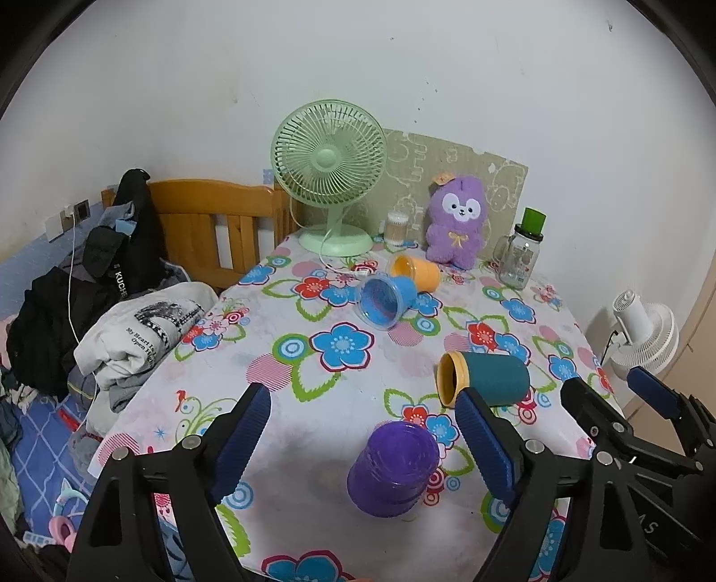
The camera is separated from the spot at (453, 138) by 542 millimeters.
Between the spot at (427, 502) and the spot at (202, 198), the distance is 895 millimeters.
The spot at (202, 198) is at a depth of 689 millimeters.
The spot at (352, 459) and the spot at (403, 404) are 91 millimeters apart.
Measured in 3D, the distance from the spot at (564, 468) to the spot at (310, 344) is 331 millimeters.
Along the camera's viewing axis, the spot at (564, 468) is 60 millimeters out.
The depth of the spot at (403, 404) is 301 millimeters.
